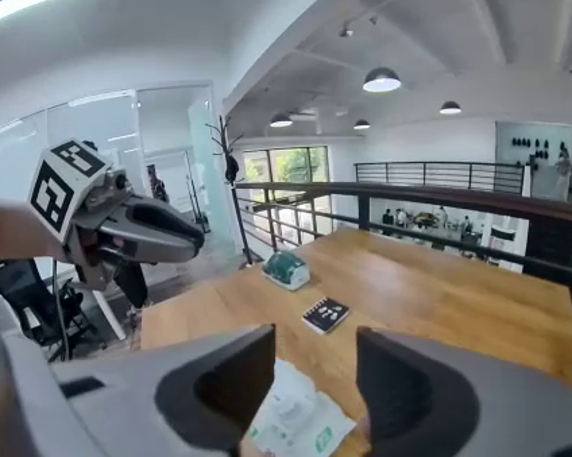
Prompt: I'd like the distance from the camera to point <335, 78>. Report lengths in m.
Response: Approx. 4.184 m

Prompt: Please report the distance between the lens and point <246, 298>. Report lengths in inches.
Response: Approx. 24.3 in

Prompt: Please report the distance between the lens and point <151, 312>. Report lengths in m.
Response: Approx. 0.602 m

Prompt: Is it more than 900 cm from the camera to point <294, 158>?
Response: Nope

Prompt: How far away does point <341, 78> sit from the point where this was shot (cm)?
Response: Approx. 418.3 cm

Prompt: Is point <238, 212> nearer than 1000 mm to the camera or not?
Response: Nope

